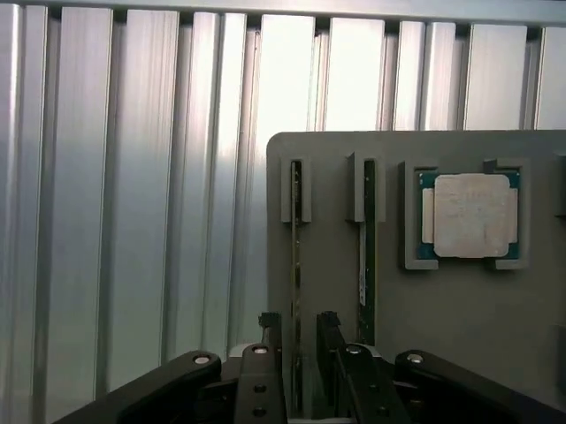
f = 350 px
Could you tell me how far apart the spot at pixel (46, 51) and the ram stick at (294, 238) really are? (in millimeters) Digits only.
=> 190
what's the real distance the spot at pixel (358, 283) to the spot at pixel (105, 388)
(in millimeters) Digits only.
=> 166
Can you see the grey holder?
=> Yes
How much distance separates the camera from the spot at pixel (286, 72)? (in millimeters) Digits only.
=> 202
